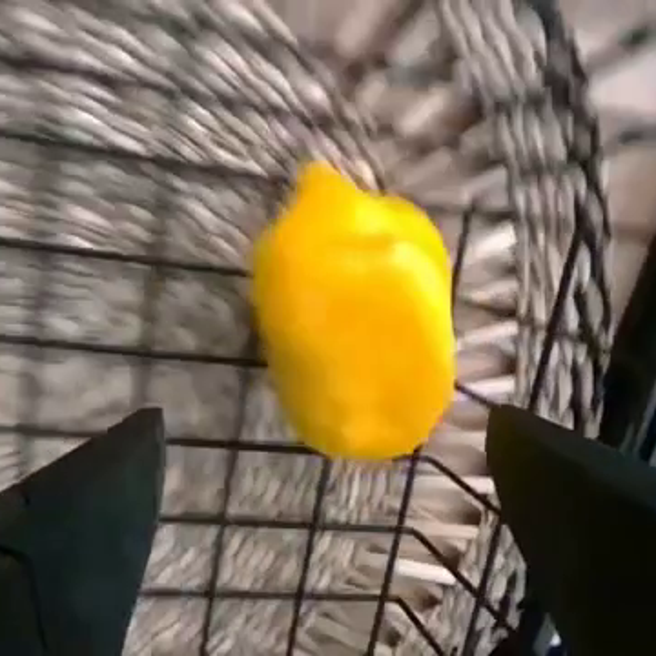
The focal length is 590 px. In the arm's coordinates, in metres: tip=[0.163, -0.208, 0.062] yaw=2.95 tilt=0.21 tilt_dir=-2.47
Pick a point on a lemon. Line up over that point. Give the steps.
Lemon: pixel (358, 336)
Spot straight below the gripper: (312, 391)
Error right in the image ≈ 0.010 m
Error up in the image ≈ 0.013 m
Image right, in the arm's axes = (cos(yaw), sin(yaw)) = (cos(2.95), sin(2.95)) = (-0.982, 0.190)
Image up, in the arm's axes = (-sin(yaw), cos(yaw)) = (-0.190, -0.982)
Move = error right · image right + error up · image up = 0.010 · (-0.982, 0.190) + 0.013 · (-0.190, -0.982) = (-0.012, -0.011) m
Target = tip + move = (0.163, -0.208) + (-0.012, -0.011) = (0.151, -0.219) m
Distance to move = √((-0.012)² + (-0.011)²) = 0.016 m
Lined up already (within 0.02 m)? 0.016 < 0.02, so yes
